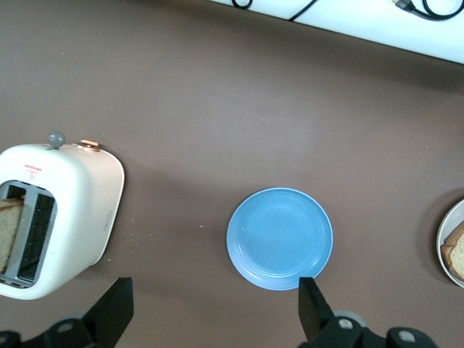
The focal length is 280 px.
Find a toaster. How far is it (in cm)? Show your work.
Position in the image: (67, 185)
Endpoints: (62, 135), (62, 284)
Span in the image = 284 - 135 = 149 px
True span ≈ 22.4 cm
Depth = focal length · true span / span in the image = 280 · 22.4 / 149 = 42.1 cm
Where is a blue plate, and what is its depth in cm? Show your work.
Position in the image: (279, 231)
Endpoints: (227, 239), (332, 239)
Span in the image = 332 - 227 = 105 px
True span ≈ 19.9 cm
Depth = focal length · true span / span in the image = 280 · 19.9 / 105 = 53.1 cm
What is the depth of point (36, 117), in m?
0.538
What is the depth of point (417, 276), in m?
0.556
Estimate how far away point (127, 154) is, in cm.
54.2
